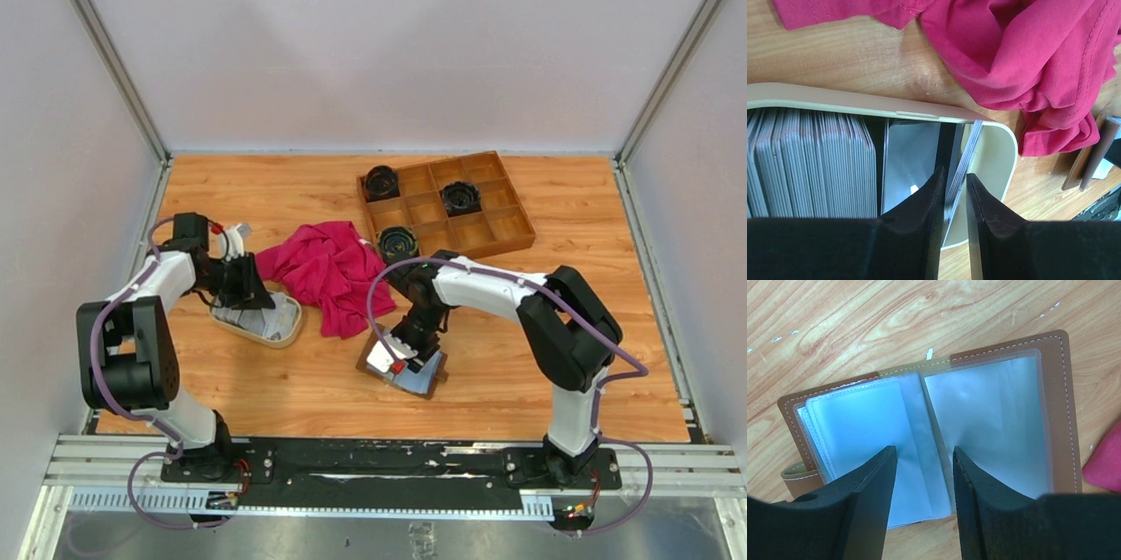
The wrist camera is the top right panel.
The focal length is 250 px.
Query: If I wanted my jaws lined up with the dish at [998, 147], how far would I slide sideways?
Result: Right: 32 millimeters.
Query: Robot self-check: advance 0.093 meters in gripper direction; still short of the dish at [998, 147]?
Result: Nope.
